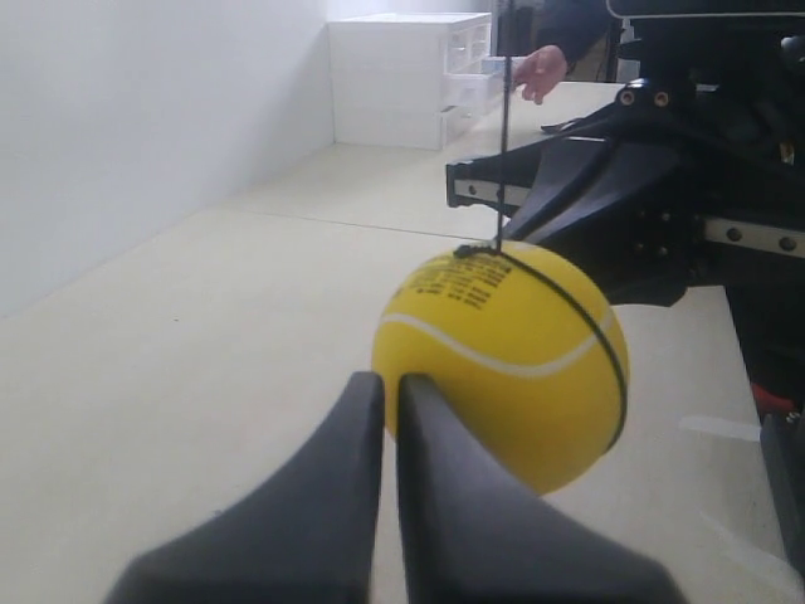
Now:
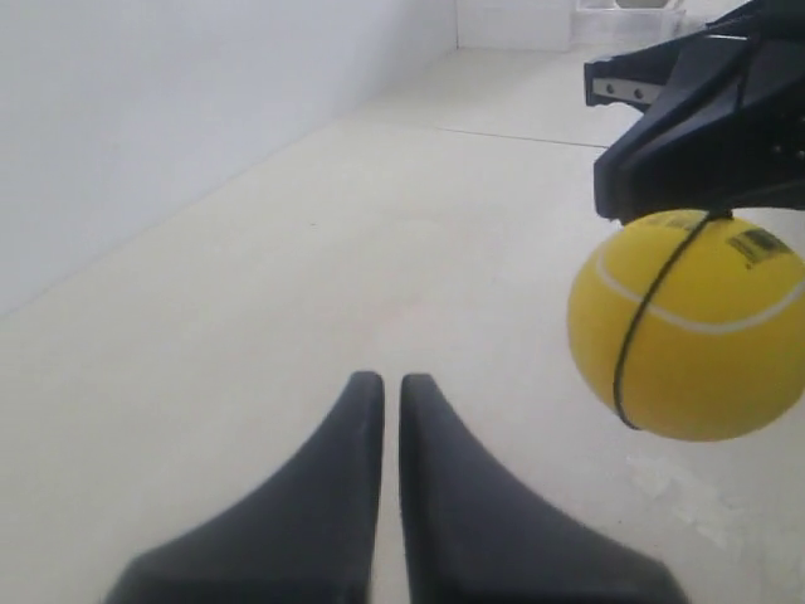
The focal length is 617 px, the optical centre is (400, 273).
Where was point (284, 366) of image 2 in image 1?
[132, 481]
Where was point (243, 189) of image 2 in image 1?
[99, 278]
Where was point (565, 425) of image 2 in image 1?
hidden
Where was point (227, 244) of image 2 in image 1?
[74, 340]
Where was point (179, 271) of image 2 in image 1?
[13, 372]
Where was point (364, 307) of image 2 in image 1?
[228, 408]
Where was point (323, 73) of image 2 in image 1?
[195, 161]
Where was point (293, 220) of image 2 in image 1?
[154, 313]
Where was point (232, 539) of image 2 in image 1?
on the gripper
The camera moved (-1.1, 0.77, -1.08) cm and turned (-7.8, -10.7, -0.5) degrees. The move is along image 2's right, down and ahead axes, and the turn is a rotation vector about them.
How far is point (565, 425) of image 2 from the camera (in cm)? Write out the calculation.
Same point in image 1: hidden, so can't triangulate
Depth ≈ 40.0 cm
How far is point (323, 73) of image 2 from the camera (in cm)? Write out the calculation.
Same point in image 1: (195, 161)
Lens distortion: small
Corrected for the turn = (195, 161) rotated by (7.8, 10.7, 0.5) degrees = (314, 77)
Disparity in x = 314 − 323 = -9 px, too small to triangulate
Depth ≈ 87.3 cm
